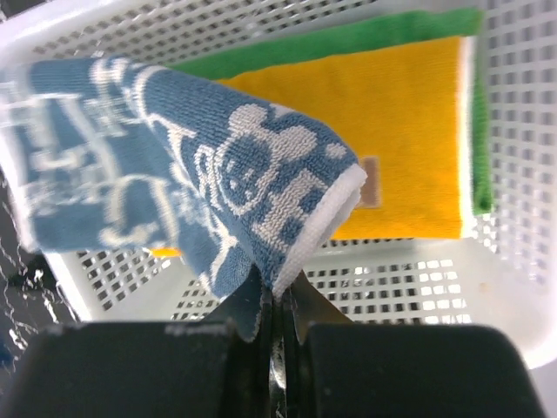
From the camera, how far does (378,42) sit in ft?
0.713

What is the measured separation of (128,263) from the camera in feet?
0.995

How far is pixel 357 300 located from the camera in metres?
0.273

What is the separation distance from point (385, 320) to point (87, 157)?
216mm

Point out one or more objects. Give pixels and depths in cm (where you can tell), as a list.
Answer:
- orange-yellow towel (392,138): 21.9 cm
- navy-patterned towel (175,173)

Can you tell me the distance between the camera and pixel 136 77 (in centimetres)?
13.3

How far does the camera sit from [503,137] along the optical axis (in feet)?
0.660

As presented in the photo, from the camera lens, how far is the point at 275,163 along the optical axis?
107 millimetres

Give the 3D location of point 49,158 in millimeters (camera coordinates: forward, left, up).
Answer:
(192, 133, 31)

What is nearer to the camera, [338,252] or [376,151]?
[376,151]

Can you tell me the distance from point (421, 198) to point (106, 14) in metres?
0.223

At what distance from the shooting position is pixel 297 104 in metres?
0.222

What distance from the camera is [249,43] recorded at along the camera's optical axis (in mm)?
252

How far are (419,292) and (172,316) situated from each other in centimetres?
21.6

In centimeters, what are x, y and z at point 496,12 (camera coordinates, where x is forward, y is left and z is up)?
(18.3, -11.7, 10.9)

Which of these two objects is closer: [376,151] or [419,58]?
[419,58]

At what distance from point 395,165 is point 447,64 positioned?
0.066 m
